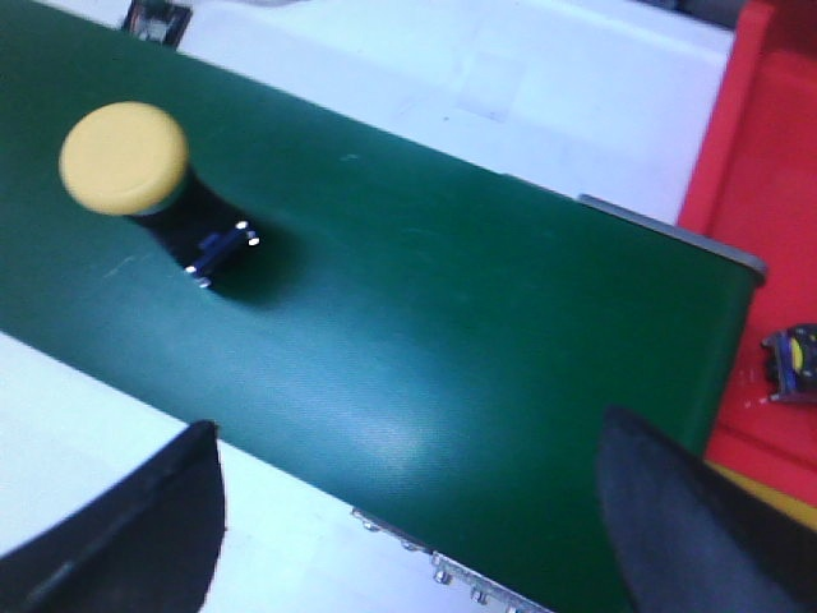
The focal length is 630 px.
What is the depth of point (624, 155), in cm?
34.4
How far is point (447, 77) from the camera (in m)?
0.363
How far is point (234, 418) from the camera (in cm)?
24.3
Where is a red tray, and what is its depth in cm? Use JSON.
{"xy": [753, 188], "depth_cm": 33.5}
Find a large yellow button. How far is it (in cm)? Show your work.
Pixel: (123, 158)
Opposite edges: (60, 158), (187, 158)
Span in pixels = 187 − 60 = 127 px
Physical span ≈ 3.1 cm
Distance from the camera = focal length × physical span / span in pixels = 630 × 3.1 / 127 = 15.4 cm
